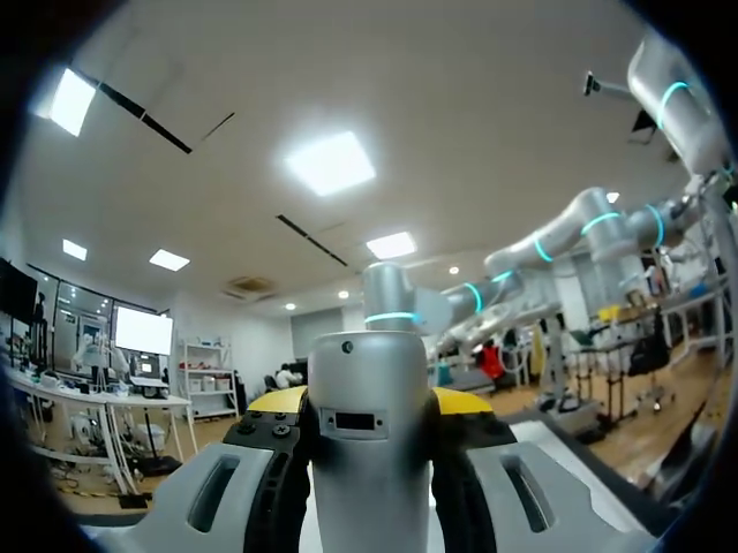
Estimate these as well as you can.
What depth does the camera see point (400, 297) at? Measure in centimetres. Roughly 48.1 centimetres.
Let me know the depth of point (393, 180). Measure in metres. Roughly 2.282 metres.
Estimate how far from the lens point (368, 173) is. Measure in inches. Roughly 80.5 inches.
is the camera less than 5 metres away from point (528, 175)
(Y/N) Y.
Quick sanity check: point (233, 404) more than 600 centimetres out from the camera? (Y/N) N.
